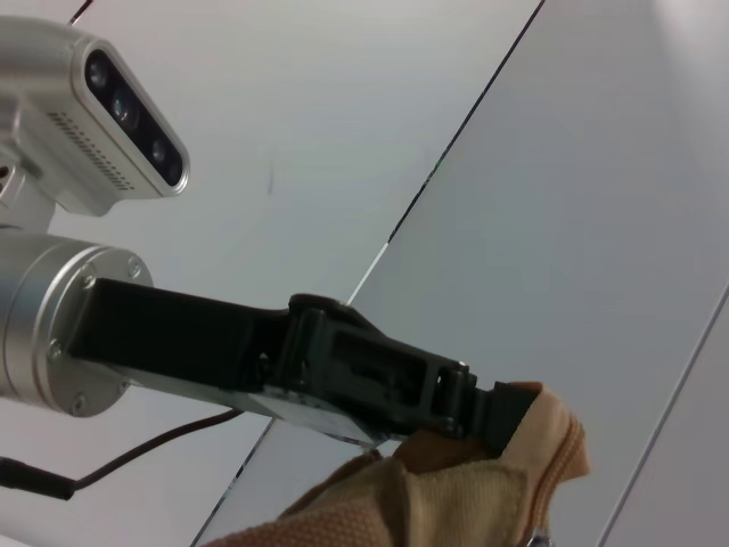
> Which has more distance from the camera: the point at (x=483, y=239) or the point at (x=604, y=409)?
the point at (x=483, y=239)
> How far is the point at (x=239, y=192) away from the point at (x=604, y=409)? Round it.
16 in
> From the point at (x=166, y=68), how far is the point at (x=483, y=239)? Round it.
14 in
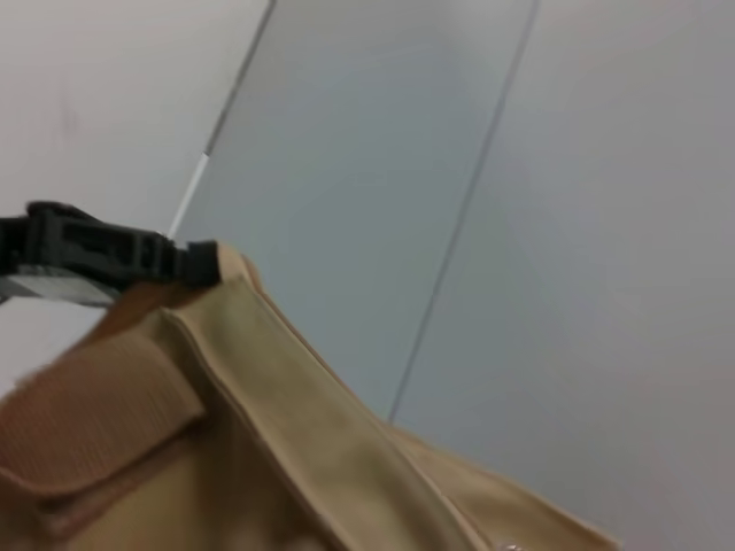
> Which has more distance from the camera: the point at (x=466, y=363) or the point at (x=146, y=164)?
the point at (x=146, y=164)
> How far is the point at (x=45, y=102) away from the point at (x=130, y=156)? Round it.
4 in
> From the point at (x=585, y=229), how far is the point at (x=466, y=363)? Round it.
6 in
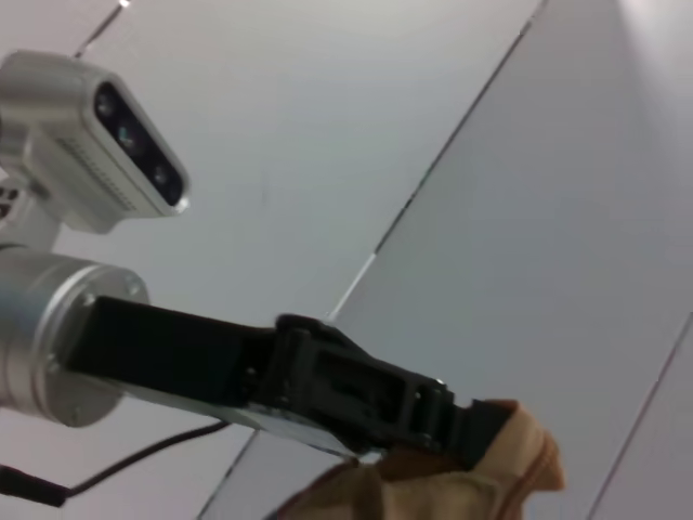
> Which has more distance from the camera: the point at (x=668, y=413) or the point at (x=227, y=224)?
the point at (x=227, y=224)
> How far is the point at (x=646, y=113) away from the point at (x=518, y=33)? Round it.
10 in
> From the point at (x=668, y=413), how far is the point at (x=149, y=348)? Round it.
17 in
